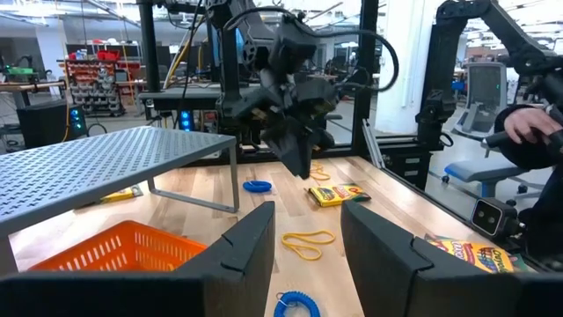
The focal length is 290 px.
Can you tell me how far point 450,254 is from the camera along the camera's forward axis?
6.6cm

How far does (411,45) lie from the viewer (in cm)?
363.6

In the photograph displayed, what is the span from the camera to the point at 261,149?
0.802 meters

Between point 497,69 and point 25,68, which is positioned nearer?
point 497,69

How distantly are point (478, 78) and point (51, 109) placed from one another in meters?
5.010

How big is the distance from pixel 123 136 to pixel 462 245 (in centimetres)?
53.2

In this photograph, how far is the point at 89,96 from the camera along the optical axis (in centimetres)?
424.7

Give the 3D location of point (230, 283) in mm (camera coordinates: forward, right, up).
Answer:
(48, -9, -20)

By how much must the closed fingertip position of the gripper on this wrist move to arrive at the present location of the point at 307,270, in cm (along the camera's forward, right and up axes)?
(25.0, 1.9, -11.9)

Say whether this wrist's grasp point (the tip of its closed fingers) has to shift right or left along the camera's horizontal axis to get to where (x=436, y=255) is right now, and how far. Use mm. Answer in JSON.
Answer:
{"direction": "right", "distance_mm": 25}

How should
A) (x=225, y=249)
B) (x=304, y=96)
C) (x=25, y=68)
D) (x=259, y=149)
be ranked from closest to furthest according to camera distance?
(x=225, y=249) → (x=304, y=96) → (x=259, y=149) → (x=25, y=68)

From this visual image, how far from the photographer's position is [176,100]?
1141 millimetres

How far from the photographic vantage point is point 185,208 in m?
0.524

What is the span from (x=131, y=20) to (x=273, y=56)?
4.532m

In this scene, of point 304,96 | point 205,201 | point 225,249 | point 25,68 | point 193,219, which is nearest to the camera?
point 225,249

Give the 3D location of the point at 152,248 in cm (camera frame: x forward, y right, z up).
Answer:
(34.9, -16.2, -10.7)

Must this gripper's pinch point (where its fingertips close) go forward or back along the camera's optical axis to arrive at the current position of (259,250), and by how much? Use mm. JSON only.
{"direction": "back", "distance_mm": 38}

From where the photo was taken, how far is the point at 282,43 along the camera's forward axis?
0.406 metres

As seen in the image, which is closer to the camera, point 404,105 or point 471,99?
point 471,99

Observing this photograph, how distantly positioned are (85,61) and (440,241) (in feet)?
16.561

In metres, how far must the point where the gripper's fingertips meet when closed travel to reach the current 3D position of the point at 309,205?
0.429

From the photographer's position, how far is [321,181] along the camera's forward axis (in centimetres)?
64.3

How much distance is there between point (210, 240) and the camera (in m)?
0.424

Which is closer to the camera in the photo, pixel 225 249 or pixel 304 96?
pixel 225 249

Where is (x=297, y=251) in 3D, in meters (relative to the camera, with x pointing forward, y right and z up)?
(0.397, 0.019, -0.125)

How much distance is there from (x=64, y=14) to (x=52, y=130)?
5.323 feet

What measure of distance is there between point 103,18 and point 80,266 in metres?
4.863
